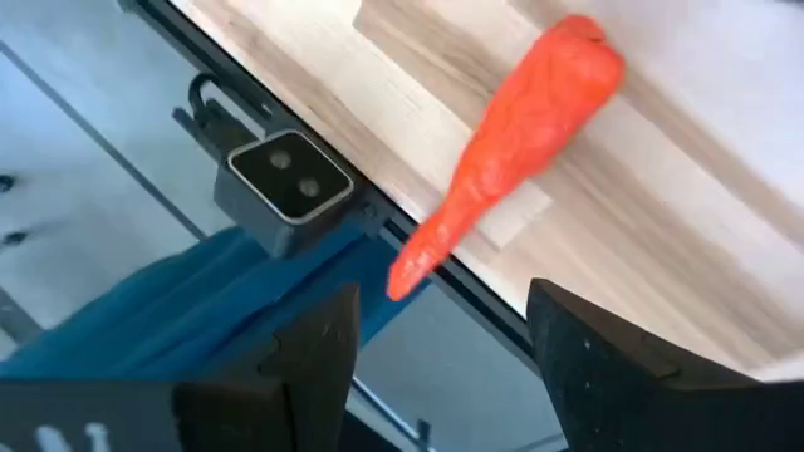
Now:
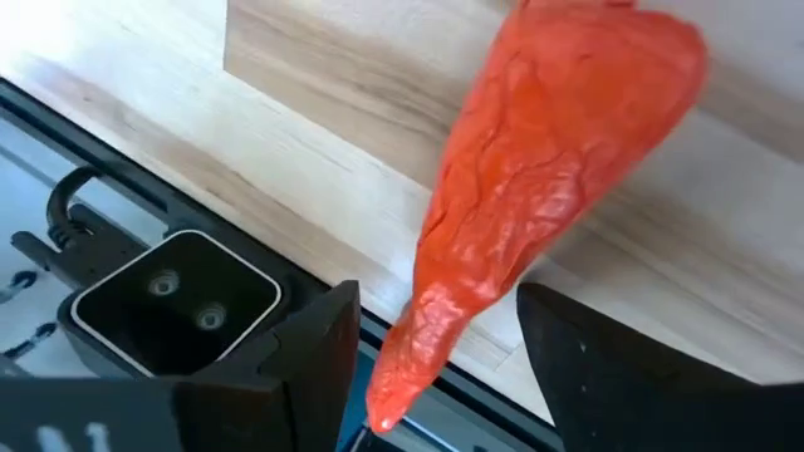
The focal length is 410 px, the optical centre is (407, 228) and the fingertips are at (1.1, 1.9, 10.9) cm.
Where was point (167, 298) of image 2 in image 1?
[283, 170]
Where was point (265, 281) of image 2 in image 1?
[343, 175]
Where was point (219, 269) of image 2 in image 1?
[314, 161]
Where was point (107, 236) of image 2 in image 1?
[231, 125]
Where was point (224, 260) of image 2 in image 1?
[317, 156]
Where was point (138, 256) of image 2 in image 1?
[259, 141]
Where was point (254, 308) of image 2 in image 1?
[335, 189]
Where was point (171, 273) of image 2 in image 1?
[285, 154]
